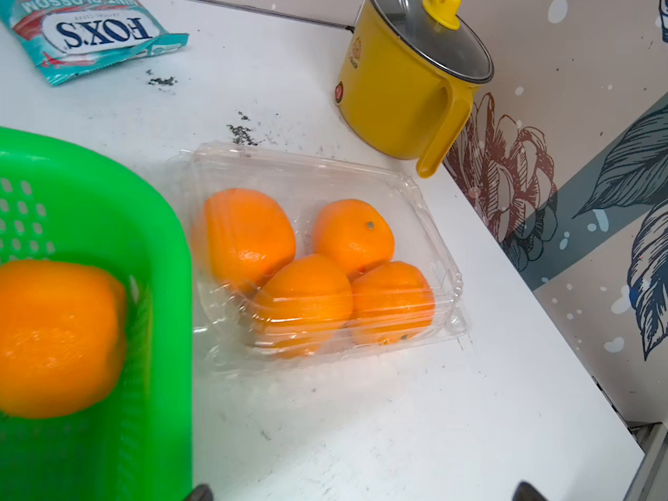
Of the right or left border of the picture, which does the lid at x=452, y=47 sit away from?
Left
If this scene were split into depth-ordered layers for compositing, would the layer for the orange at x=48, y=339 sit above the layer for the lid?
Yes
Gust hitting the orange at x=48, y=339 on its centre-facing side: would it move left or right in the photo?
Left
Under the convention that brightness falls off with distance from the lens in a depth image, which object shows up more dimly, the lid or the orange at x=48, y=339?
The lid
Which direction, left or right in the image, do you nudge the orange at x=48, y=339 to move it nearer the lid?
Right
